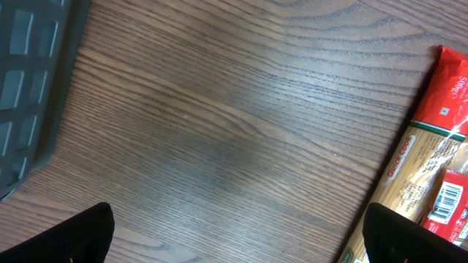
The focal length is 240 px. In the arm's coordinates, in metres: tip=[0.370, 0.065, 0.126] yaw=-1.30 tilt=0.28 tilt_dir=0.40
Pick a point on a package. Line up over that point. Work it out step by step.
Package: at (436, 132)
Spot straight below the gripper: (238, 143)
Offset right in the image ≈ 0.165 m
Offset up in the image ≈ 0.018 m
Image right, in the arm's axes = (cos(yaw), sin(yaw)) = (cos(-1.30), sin(-1.30)) = (0.267, -0.964)
Image up, in the arm's axes = (-sin(yaw), cos(yaw)) = (0.964, 0.267)
Move = offset right × image right + offset up × image up = 0.165 × (0.267, -0.964) + 0.018 × (0.964, 0.267) = (0.061, -0.154) m
New position = tip + move = (0.370, 0.065) + (0.061, -0.154) = (0.431, -0.089) m
Distance to move = √(0.061² + (-0.154)²) = 0.166 m
Lined up already (within 0.02 m)? 0.166 ≥ 0.02, so no
